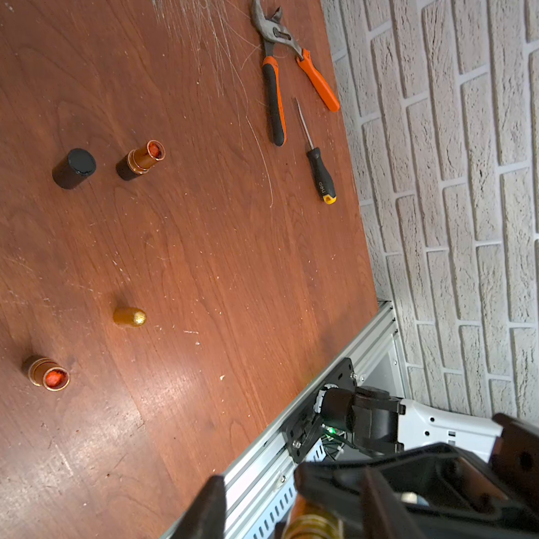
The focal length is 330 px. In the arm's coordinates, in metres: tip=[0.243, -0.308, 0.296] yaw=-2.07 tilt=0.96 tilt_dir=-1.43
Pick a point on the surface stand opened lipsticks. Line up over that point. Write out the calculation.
Surface stand opened lipsticks: pixel (45, 372)
Where the gripper would land: (65, 379)
Offset right in the picture ≈ -0.011 m
Offset up in the picture ≈ 0.005 m
Picture right, in the arm's axes = (cos(yaw), sin(yaw)) = (cos(-2.07), sin(-2.07)) = (-0.479, -0.878)
Picture up, in the arm's axes = (-sin(yaw), cos(yaw)) = (0.878, -0.479)
Move = offset right · picture right + offset up · picture up = -0.011 · (-0.479, -0.878) + 0.005 · (0.878, -0.479) = (0.010, 0.007) m
Goal = tip + move = (0.243, -0.308) + (0.010, 0.007) = (0.253, -0.301) m
Length of the move = √(0.010² + 0.007²) = 0.012 m
Lined up already (within 0.02 m)? 0.012 < 0.02, so yes
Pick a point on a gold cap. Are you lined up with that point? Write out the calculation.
Gold cap: pixel (130, 317)
Where the gripper would land: (65, 379)
Offset right in the picture ≈ 0.056 m
Offset up in the picture ≈ 0.043 m
Picture right, in the arm's axes = (cos(yaw), sin(yaw)) = (cos(-2.07), sin(-2.07)) = (-0.479, -0.878)
Picture up, in the arm's axes = (-sin(yaw), cos(yaw)) = (0.878, -0.479)
Move = offset right · picture right + offset up · picture up = 0.056 · (-0.479, -0.878) + 0.043 · (0.878, -0.479) = (0.011, -0.070) m
Goal = tip + move = (0.243, -0.308) + (0.011, -0.070) = (0.254, -0.378) m
Length of the move = √(0.011² + (-0.070)²) = 0.071 m
Lined up (within 0.02 m)? 0.071 ≥ 0.02, so no
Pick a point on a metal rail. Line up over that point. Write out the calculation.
Metal rail: pixel (257, 498)
Where the gripper would land: (65, 379)
Offset right in the picture ≈ 0.243 m
Offset up in the picture ≈ -0.197 m
Picture right, in the arm's axes = (cos(yaw), sin(yaw)) = (cos(-2.07), sin(-2.07)) = (-0.479, -0.878)
Picture up, in the arm's axes = (-sin(yaw), cos(yaw)) = (0.878, -0.479)
Move = offset right · picture right + offset up · picture up = 0.243 · (-0.479, -0.878) + (-0.197) · (0.878, -0.479) = (-0.289, -0.119) m
Goal = tip + move = (0.243, -0.308) + (-0.289, -0.119) = (-0.046, -0.427) m
Length of the move = √((-0.289)² + (-0.119)²) = 0.313 m
Lined up already (within 0.02 m)? 0.313 ≥ 0.02, so no
